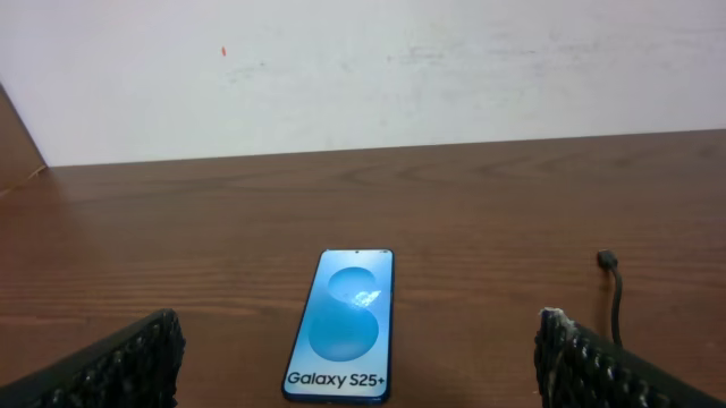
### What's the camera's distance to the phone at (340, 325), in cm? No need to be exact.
30 cm

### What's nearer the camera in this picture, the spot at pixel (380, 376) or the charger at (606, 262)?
The spot at pixel (380, 376)

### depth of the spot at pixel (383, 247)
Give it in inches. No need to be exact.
16 in

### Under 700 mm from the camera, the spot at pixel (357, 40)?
Yes

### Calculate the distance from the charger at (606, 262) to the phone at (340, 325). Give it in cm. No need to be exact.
26 cm

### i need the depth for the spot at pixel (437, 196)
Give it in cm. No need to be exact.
48 cm

